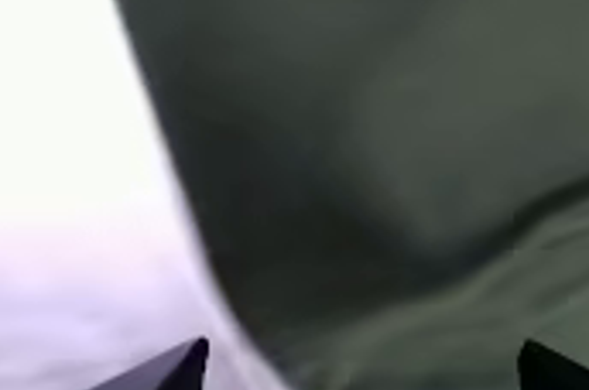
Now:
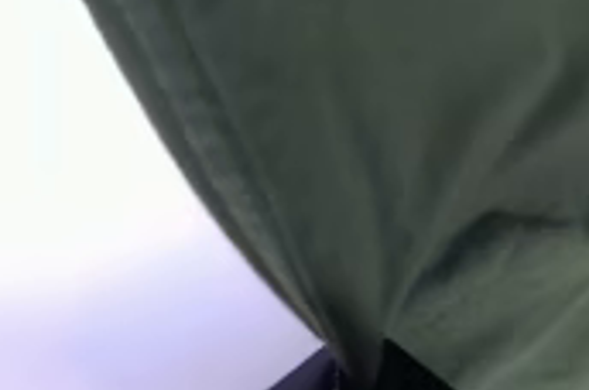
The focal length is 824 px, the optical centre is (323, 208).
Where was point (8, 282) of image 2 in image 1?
out of view
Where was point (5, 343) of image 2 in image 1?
out of view
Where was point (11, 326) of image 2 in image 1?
out of view
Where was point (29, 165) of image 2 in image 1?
out of view
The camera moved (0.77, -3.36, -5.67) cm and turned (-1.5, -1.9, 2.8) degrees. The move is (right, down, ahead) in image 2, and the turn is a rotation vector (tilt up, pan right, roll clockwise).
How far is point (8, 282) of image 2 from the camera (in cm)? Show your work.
Match in image 1: out of view, so can't triangulate
Depth ≈ 18.1 cm
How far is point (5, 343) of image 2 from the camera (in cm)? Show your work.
Match in image 1: out of view, so can't triangulate
Depth ≈ 19.1 cm
